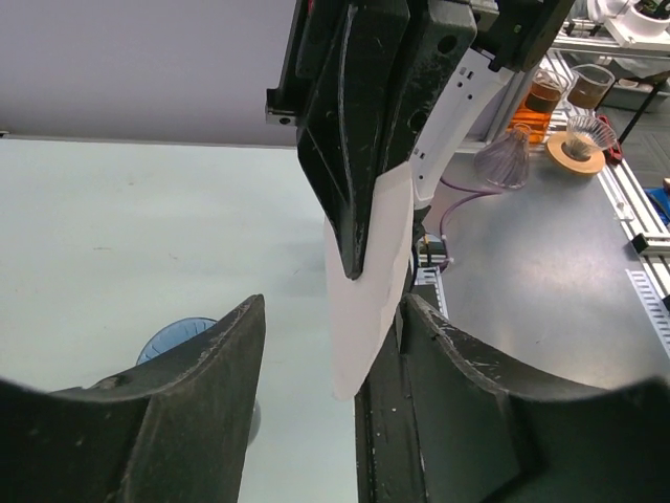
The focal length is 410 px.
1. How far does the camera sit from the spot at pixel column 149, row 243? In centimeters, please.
65.9 cm.
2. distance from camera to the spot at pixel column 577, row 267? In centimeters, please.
70.1 cm.
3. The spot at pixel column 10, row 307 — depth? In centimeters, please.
57.9 cm.
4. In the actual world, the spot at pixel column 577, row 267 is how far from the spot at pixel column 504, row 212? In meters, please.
0.156 m.
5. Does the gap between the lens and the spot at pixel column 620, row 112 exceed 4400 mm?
No.
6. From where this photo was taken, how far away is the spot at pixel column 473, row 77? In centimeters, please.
44.8 cm.
